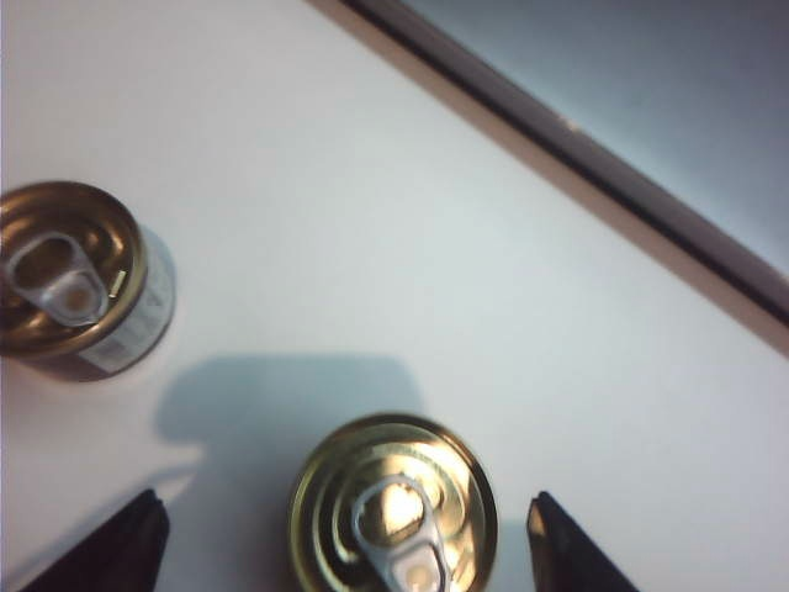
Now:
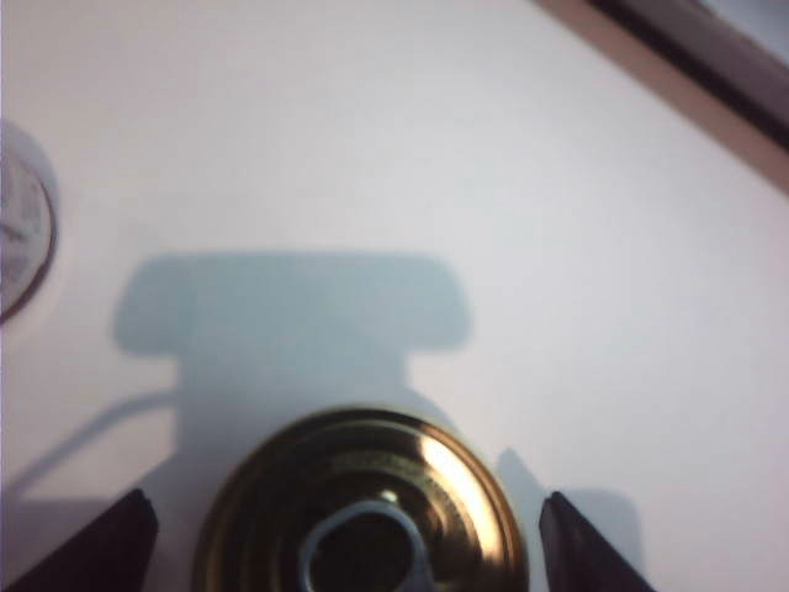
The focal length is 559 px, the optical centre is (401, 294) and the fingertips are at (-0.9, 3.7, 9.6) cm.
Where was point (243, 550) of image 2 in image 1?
[316, 506]
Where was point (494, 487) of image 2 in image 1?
[477, 471]
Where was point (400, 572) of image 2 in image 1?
[417, 524]
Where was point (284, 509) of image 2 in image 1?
[342, 481]
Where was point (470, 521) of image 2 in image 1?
[462, 491]
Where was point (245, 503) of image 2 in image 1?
[318, 477]
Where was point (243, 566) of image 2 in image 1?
[316, 517]
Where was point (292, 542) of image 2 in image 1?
[348, 502]
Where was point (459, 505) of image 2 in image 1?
[454, 480]
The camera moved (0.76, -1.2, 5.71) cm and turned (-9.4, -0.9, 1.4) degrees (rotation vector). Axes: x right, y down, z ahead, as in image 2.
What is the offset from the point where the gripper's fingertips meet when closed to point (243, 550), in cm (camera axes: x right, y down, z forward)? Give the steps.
Same point in image 1: (316, 506)
Lens distortion: small
Corrected for the turn = (316, 506) rotated by (9.4, 0.9, -1.4) degrees = (333, 408)
Parallax in y = 408 - 550 = -142 px
Pixels from centre = 408 - 294 = 114 px
Depth = (focal length * move down - pixels from centre * move ahead) / parallax = (559 * (-1.2) - 114 * 5.71) / (-142) = (-670.8 - 650.94) / (-142) = -1321.74 / (-142) = 9.3 cm
Right of the camera = (x - centre x) * depth / focal length = (243 - 401) * 9.3 / 559 = -2.6 cm
Down from the camera = (y - centre y) * depth / focal length = (550 - 294) * 9.3 / 559 = 4.3 cm
From the fingertips = (right, down, depth) - fingertips = (-2.6, 4.3, 9.3) - (-0.9, 3.7, 9.6) = (-1.7, 0.6, -0.3) cm
If I closed now, would that point be between the fingertips? yes
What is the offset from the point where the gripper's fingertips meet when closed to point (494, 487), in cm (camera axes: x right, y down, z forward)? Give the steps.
Same point in image 1: (477, 471)
Lens distortion: small
Corrected for the turn = (477, 471) rotated by (9.4, 0.9, -1.4) degrees = (486, 373)
Parallax in y = 373 - 487 = -114 px
Pixels from centre = 373 - 294 = 79 px
Depth = (focal length * move down - pixels from centre * move ahead) / parallax = (559 * (-1.2) - 79 * 5.71) / (-114) = (-670.8 - 451.09) / (-114) = -1121.89 / (-114) = 9.8 cm
Right of the camera = (x - centre x) * depth / focal length = (494 - 401) * 9.8 / 559 = 1.6 cm
Down from the camera = (y - centre y) * depth / focal length = (487 - 294) * 9.8 / 559 = 3.4 cm
From the fingertips = (right, down, depth) - fingertips = (1.6, 3.4, 9.8) - (-0.9, 3.7, 9.6) = (2.5, -0.3, 0.2) cm
If I closed now, would that point be between the fingertips? maybe
